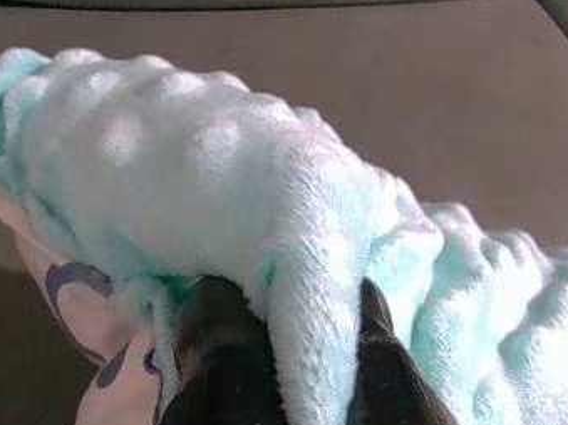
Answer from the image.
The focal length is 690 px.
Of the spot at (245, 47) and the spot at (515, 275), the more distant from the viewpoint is the spot at (245, 47).
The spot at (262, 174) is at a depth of 3.5in.
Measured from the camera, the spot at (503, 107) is 16.2in away.
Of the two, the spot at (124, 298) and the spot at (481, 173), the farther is the spot at (481, 173).
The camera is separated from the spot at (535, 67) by 17.5in.
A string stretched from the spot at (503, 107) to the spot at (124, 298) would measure 13.4in.
